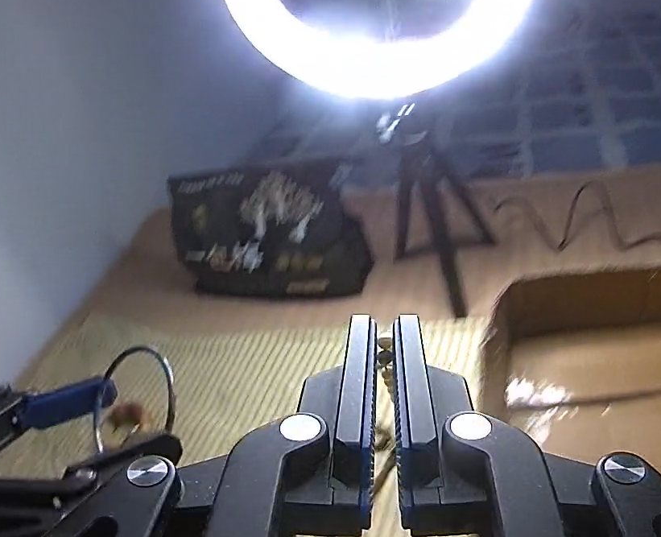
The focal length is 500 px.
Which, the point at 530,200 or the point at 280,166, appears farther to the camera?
the point at 530,200

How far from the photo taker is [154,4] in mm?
840

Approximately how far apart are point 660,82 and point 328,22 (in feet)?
2.428

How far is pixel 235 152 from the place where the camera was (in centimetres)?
106.4

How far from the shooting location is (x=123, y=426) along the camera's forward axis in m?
0.442

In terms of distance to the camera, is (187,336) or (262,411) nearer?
(262,411)

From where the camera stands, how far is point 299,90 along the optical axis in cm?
126.9

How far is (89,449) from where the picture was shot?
44.2cm

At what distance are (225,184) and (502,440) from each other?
1.628 feet

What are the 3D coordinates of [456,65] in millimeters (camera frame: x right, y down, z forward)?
(99, -159, 359)

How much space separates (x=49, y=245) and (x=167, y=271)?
19.2 centimetres

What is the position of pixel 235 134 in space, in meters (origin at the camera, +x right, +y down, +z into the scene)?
(-0.217, -0.295, 1.068)

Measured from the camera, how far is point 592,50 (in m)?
0.953

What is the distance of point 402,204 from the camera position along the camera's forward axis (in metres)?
0.494

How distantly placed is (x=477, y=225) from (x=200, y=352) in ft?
1.061

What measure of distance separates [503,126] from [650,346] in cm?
53.1

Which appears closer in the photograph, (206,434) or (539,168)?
(206,434)

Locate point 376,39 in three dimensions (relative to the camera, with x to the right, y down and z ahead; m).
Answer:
(0.034, -0.180, 0.361)

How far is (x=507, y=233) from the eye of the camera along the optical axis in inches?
20.62

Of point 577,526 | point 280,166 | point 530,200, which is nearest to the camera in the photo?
point 577,526

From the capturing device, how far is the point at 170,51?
0.892m

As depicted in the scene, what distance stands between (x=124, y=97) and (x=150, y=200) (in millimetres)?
190

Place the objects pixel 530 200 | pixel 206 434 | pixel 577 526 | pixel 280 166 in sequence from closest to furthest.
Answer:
pixel 577 526 → pixel 206 434 → pixel 280 166 → pixel 530 200
